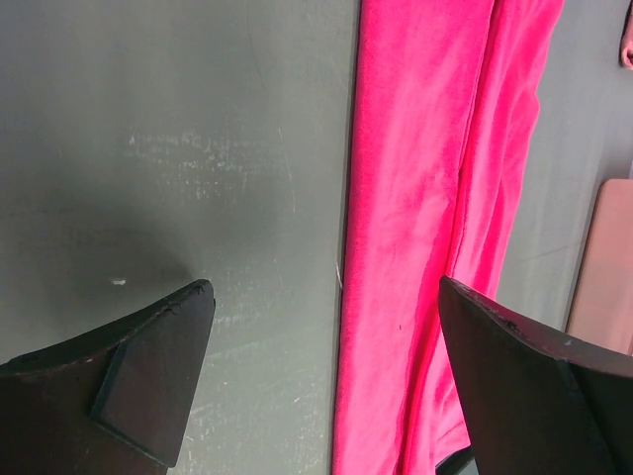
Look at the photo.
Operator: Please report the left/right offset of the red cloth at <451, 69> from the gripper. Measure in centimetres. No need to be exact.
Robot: From here, 7cm right.
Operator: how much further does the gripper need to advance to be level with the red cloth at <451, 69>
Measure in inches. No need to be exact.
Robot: 6in ahead.
